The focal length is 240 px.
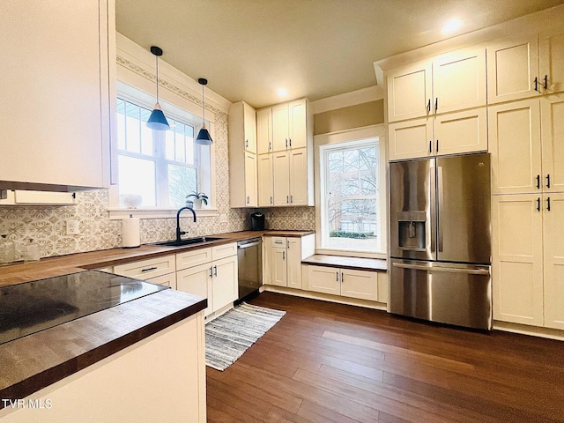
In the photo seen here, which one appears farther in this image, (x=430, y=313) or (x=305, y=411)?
(x=430, y=313)

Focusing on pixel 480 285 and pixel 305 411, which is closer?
pixel 305 411

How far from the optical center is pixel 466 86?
234 centimetres

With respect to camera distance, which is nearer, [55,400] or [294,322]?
[55,400]

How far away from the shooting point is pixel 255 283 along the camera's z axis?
3.28 metres

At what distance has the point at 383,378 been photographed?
1686 mm

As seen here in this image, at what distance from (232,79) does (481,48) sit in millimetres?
2640

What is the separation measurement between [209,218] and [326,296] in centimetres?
191

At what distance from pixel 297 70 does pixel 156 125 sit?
1.72 metres

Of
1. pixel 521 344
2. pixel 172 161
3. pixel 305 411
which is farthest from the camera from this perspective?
pixel 172 161

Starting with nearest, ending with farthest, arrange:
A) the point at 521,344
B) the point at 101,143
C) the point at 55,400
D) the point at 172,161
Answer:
the point at 55,400
the point at 101,143
the point at 521,344
the point at 172,161

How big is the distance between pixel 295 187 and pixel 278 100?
1343 mm

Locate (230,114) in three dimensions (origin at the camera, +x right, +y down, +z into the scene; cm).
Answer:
(-80, -150, 365)

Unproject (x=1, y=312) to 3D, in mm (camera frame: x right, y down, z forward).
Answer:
(-927, 333, 781)

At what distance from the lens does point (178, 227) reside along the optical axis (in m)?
2.64

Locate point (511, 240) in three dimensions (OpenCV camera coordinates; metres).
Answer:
(2.15, 0.27, 2.21)

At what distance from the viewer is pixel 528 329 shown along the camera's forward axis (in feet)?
7.27

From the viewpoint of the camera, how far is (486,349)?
2006 mm

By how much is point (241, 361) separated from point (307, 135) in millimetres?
2913

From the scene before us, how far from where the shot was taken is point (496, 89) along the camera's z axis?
2.23m

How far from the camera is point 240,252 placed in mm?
2986

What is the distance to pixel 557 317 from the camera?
2.07 meters

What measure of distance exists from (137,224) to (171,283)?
64cm
